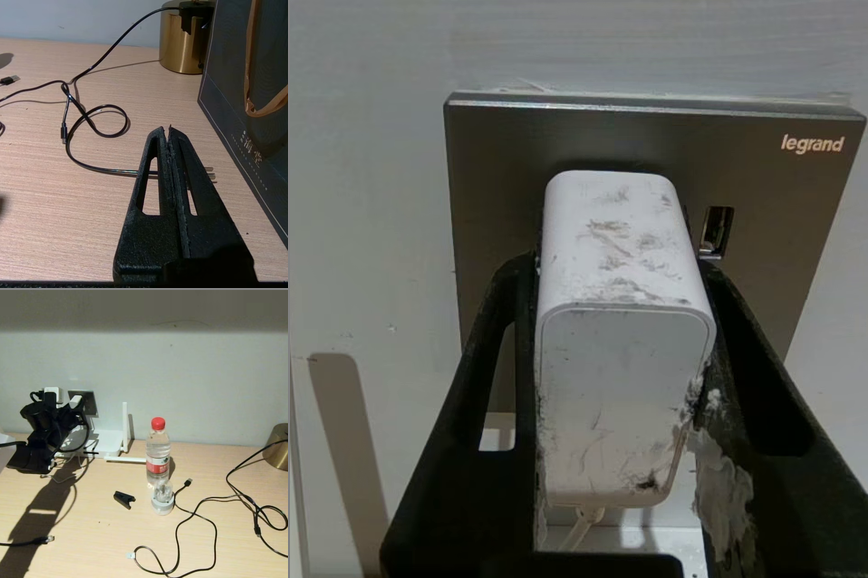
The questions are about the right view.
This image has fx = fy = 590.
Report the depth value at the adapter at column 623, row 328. 96mm.
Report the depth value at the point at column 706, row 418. 100mm.
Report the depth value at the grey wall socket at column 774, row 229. 140mm.
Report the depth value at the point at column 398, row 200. 140mm.
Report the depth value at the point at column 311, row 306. 155mm.
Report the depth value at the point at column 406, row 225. 144mm.
